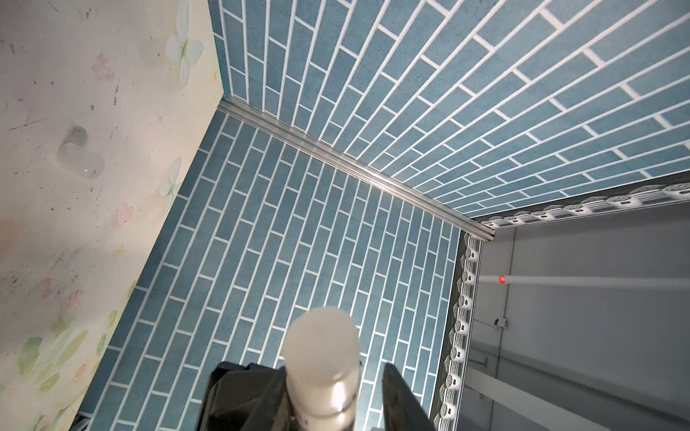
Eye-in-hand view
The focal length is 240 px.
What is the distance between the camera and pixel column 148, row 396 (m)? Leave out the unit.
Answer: 0.53
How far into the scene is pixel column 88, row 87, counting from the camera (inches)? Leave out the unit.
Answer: 9
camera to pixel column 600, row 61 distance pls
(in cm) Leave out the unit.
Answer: 32
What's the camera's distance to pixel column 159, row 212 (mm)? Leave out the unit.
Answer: 477
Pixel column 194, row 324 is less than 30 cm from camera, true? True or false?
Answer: False.
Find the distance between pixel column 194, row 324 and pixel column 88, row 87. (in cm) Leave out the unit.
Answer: 47
